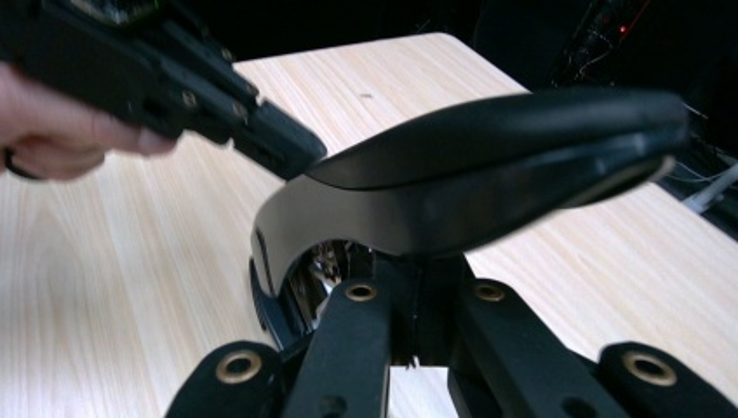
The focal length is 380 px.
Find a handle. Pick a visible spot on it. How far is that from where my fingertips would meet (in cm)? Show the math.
Where the fingertips would meet: pixel (398, 230), depth ~ 11.2 cm
Handle: pixel (486, 187), depth ~ 5.9 cm
Ahead = object depth - fingertip depth = 5.9 - 11.2 = -5.3 cm
Right of the fingertips ~ 1.0 cm
Down from the fingertips ~ -1.0 cm
Distance = sqrt(ahead**2 + right**2 + down**2) = sqrt((-5.3)**2 + 1.0**2 + (-1.0)**2) = 5.5 cm
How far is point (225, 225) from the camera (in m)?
0.29
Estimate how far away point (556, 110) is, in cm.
5.5
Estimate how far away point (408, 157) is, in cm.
6.7
